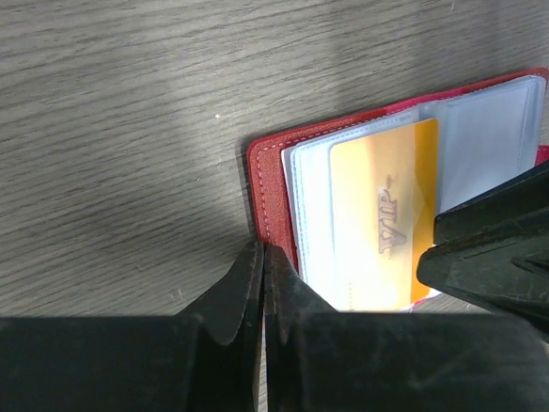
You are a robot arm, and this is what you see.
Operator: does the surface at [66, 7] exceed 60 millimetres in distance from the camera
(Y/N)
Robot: Y.
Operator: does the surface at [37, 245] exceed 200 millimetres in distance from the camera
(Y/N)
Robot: N.
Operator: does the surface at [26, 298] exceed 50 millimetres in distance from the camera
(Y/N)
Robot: Y.
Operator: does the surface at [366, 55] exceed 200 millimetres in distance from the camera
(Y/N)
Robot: N.
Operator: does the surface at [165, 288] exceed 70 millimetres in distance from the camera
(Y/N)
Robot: Y.
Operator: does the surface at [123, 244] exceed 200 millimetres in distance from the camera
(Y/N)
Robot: N.
